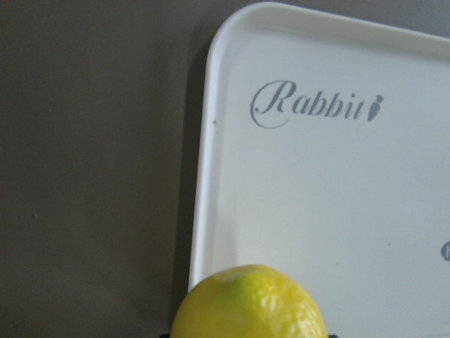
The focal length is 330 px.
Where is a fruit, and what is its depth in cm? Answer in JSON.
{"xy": [254, 301], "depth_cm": 11.4}
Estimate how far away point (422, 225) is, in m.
0.216
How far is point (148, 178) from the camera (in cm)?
16.8
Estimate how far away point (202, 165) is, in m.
0.172
